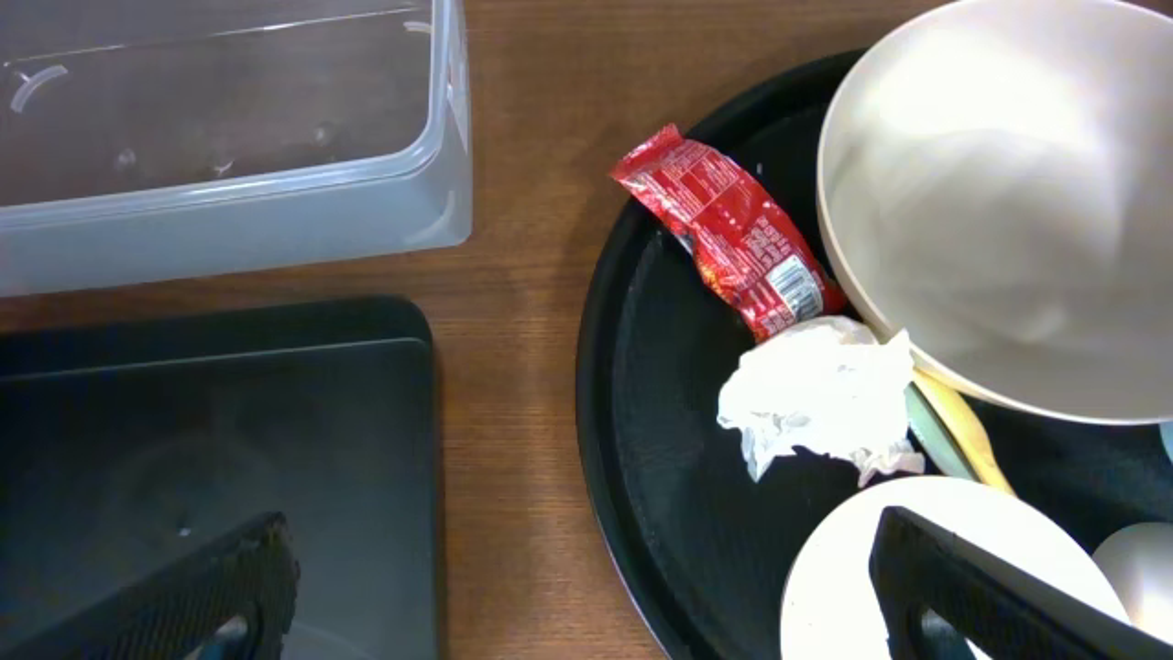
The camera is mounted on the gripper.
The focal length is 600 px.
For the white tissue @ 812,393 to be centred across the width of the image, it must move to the left.
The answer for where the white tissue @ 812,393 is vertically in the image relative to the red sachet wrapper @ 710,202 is down.
